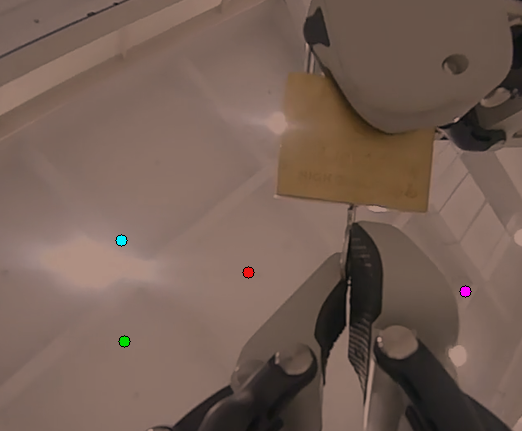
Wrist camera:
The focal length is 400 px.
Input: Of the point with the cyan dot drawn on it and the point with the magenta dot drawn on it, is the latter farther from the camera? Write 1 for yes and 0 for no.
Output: 1
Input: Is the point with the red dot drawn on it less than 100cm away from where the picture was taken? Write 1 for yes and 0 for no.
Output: 0
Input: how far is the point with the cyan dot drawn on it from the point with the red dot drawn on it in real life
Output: 96cm
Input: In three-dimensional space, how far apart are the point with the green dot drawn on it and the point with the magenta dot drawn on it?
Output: 326cm
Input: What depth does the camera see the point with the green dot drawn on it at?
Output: 281cm
